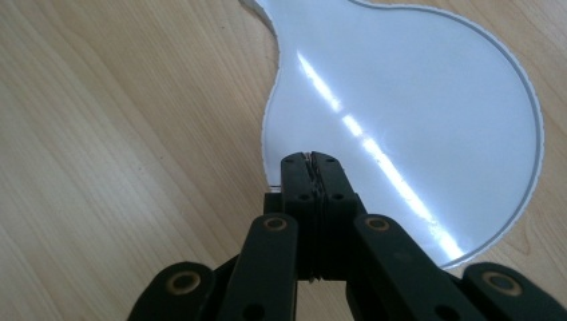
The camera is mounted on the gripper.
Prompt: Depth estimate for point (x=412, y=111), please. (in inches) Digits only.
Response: 7

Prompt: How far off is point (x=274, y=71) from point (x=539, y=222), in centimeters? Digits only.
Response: 20

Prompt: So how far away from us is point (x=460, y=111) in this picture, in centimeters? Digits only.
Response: 18

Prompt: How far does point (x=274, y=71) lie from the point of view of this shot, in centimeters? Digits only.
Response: 20

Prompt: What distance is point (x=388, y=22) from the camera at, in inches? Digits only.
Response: 7

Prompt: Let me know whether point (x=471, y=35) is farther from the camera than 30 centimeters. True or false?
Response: False

